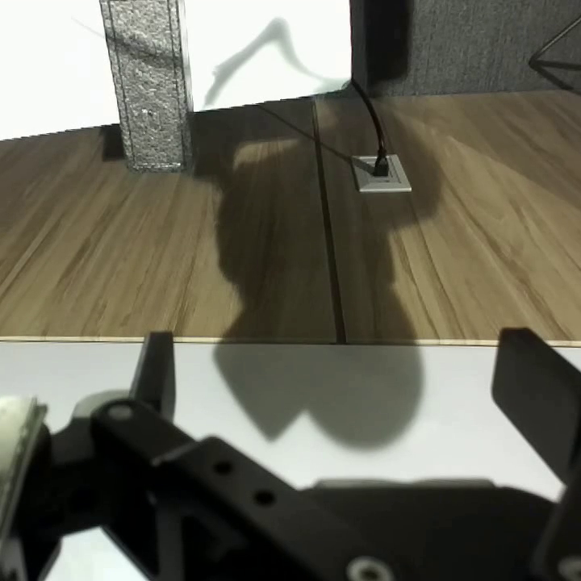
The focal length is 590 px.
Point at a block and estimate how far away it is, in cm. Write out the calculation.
Pixel: (152, 89)
Endpoints: (115, 88), (185, 81)
Size in pixels = √((185 − 115)² + (88 − 81)²) = 70 px
True size ≈ 4.8 cm
Depth = focal length × true size / size in pixels = 590 × 4.8 / 70 = 40.5 cm
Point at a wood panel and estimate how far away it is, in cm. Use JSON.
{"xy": [39, 241], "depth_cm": 89.0}
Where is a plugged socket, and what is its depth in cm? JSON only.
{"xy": [383, 181], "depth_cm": 98.7}
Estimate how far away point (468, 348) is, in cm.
63.7
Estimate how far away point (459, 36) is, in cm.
129.0
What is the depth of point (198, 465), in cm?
9.0
